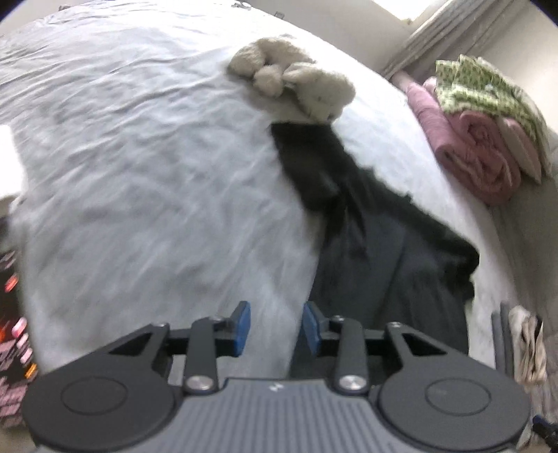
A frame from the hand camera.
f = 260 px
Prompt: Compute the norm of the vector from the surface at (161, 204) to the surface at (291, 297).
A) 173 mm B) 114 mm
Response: A

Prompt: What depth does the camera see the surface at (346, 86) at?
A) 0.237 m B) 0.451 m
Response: B

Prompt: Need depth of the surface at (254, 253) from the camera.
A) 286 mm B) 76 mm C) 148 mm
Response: A

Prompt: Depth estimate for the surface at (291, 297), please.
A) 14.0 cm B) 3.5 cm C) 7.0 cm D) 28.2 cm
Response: D

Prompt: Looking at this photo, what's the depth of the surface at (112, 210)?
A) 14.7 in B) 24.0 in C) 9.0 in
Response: C

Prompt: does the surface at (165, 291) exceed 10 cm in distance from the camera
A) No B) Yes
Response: B

